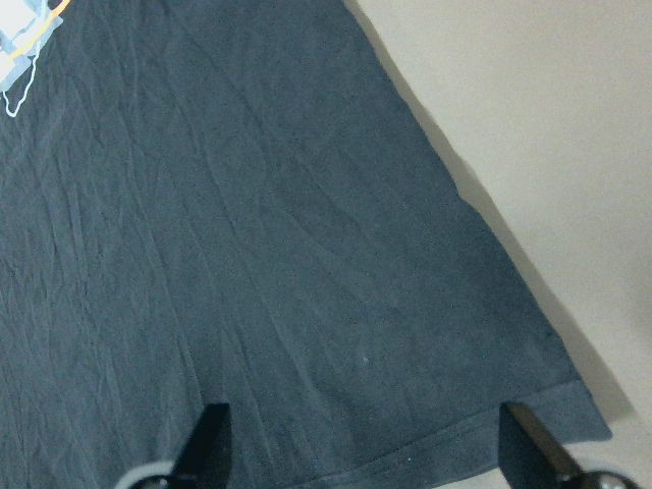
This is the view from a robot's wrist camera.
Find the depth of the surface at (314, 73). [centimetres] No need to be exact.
Approximately 26 centimetres.
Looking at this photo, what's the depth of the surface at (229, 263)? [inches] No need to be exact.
Approximately 11 inches.
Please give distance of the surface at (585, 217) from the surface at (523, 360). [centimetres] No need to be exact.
Approximately 6 centimetres.
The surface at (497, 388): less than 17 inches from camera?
Yes.
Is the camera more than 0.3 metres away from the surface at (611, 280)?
No.
